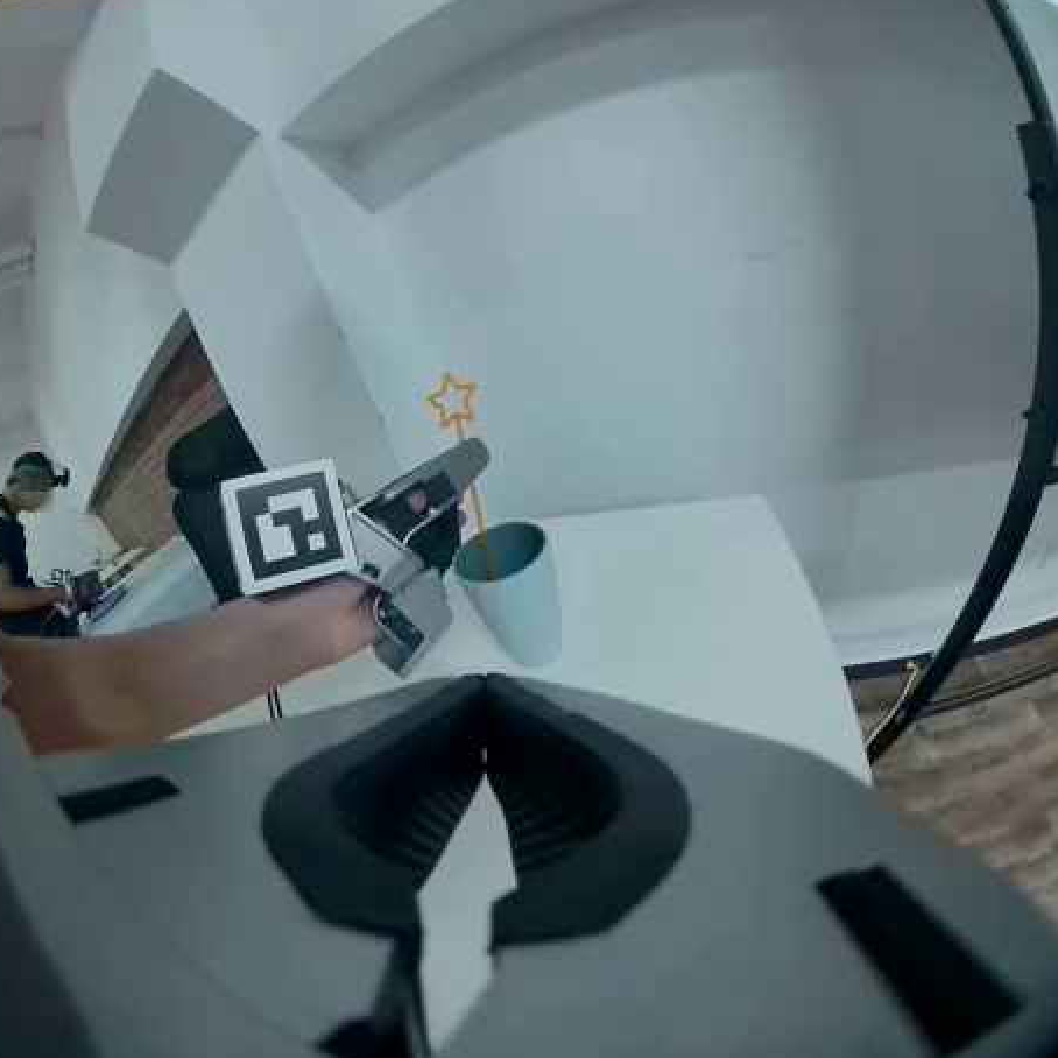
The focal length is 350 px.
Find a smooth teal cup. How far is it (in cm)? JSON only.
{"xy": [516, 593], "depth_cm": 25.9}
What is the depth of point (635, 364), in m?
0.518
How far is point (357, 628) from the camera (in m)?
0.218
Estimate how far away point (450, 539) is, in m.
0.293
